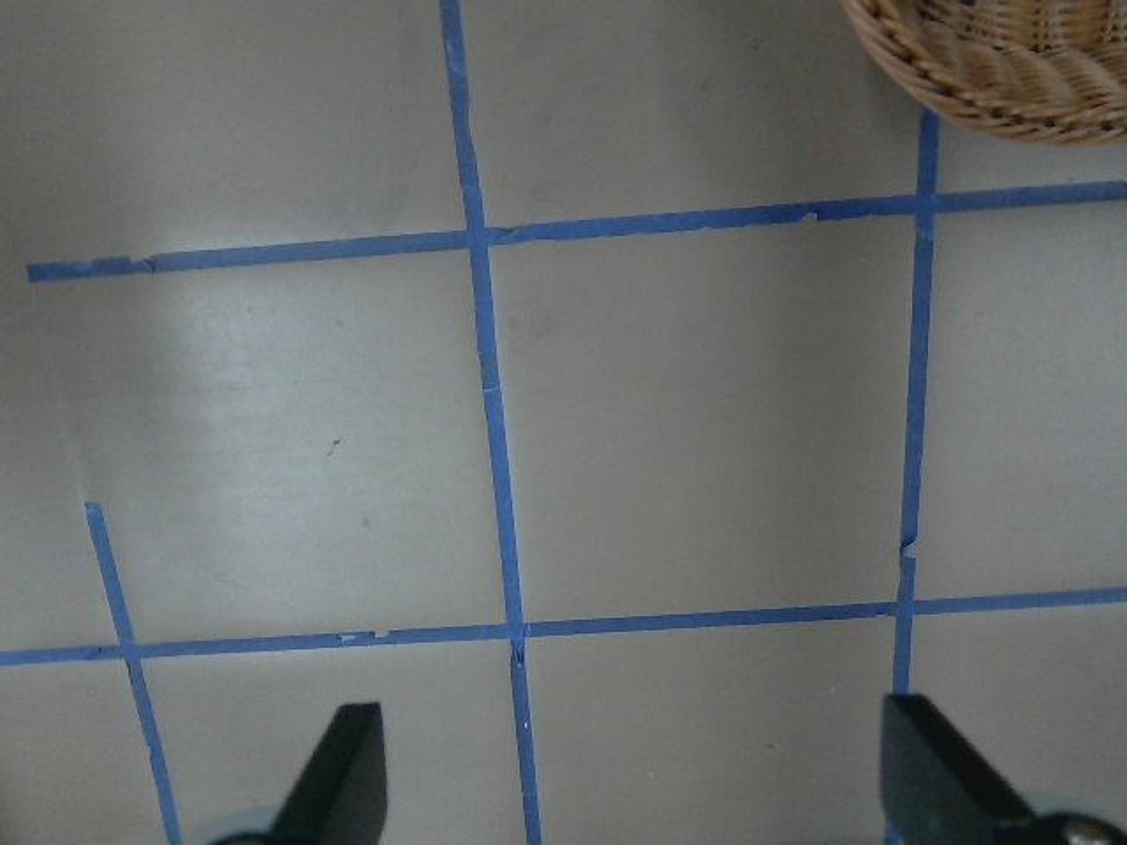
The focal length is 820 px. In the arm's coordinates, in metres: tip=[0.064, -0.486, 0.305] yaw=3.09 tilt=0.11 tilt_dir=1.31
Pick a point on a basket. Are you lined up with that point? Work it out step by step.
Basket: pixel (1011, 69)
Where the gripper would land: (601, 405)
Gap right in the picture ≈ 0.191 m
Gap up in the picture ≈ 0.164 m
Picture right, in the arm's axes = (cos(yaw), sin(yaw)) = (cos(3.09), sin(3.09)) = (-0.999, 0.052)
Picture up, in the arm's axes = (-sin(yaw), cos(yaw)) = (-0.052, -0.999)
Move = gap right · picture right + gap up · picture up = 0.191 · (-0.999, 0.052) + 0.164 · (-0.052, -0.999) = (-0.199, -0.154) m
New position = tip + move = (0.064, -0.486) + (-0.199, -0.154) = (-0.135, -0.640) m
Distance to move = √((-0.199)² + (-0.154)²) = 0.252 m
Lined up (within 0.02 m)? 0.252 ≥ 0.02, so no
